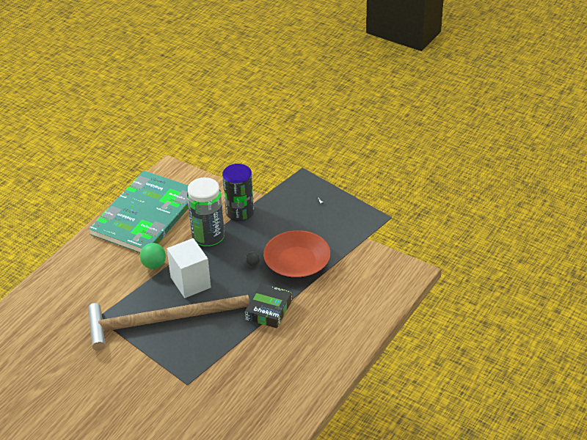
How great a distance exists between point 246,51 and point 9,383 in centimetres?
222.3

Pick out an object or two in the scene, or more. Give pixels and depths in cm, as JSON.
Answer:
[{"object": "ball", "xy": [152, 256], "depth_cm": 244.5}, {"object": "hammer", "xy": [155, 316], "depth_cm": 234.9}]

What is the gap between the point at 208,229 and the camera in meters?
2.49

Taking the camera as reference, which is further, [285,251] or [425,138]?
[425,138]

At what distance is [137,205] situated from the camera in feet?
8.58

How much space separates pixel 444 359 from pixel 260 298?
0.90m

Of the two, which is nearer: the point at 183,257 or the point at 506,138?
the point at 183,257

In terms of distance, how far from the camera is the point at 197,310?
7.746 ft

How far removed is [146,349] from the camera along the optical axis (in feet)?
7.59

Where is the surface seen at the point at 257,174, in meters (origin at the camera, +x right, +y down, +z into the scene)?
(-0.116, -0.147, 3.699)

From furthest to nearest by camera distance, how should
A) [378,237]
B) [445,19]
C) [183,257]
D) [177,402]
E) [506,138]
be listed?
[445,19] → [506,138] → [378,237] → [183,257] → [177,402]

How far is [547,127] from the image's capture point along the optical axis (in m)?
3.85

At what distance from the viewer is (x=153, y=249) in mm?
2449

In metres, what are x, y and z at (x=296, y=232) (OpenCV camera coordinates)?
(0.007, 0.029, 2.527)

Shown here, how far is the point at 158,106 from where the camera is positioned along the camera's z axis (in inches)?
156.97

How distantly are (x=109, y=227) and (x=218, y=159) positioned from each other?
1.23 metres

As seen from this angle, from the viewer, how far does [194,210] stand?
2463mm

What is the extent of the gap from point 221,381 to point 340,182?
4.958 ft
